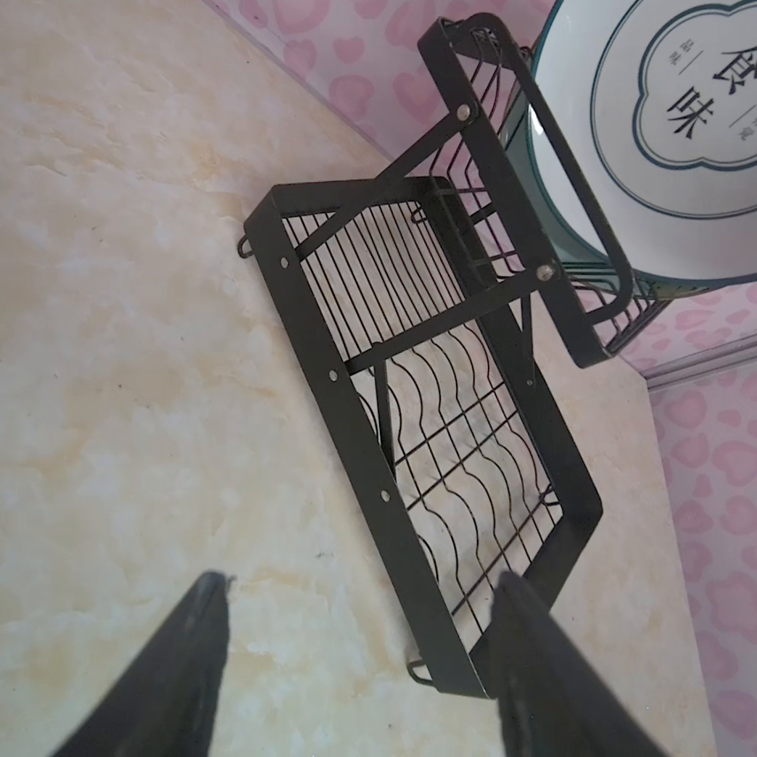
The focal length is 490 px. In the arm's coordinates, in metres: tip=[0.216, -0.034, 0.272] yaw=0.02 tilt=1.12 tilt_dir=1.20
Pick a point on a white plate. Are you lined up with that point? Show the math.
White plate: pixel (748, 6)
Where the gripper would land if lowered vertically: (59, 613)
Error right in the image ≈ 0.184 m
Error up in the image ≈ 0.254 m
Image right, in the arm's axes = (cos(yaw), sin(yaw)) = (cos(0.02), sin(0.02)) = (1.000, 0.020)
Image up, in the arm's axes = (-sin(yaw), cos(yaw)) = (-0.020, 1.000)
Move = error right * image right + error up * image up = 0.184 * (1.000, 0.020) + 0.254 * (-0.020, 1.000) = (0.179, 0.258) m
Target = tip + move = (0.216, -0.034) + (0.179, 0.258) = (0.395, 0.224) m
Distance to move = sqrt(0.179^2 + 0.258^2) = 0.314 m
Lined up (within 0.02 m)? 0.314 >= 0.02, so no
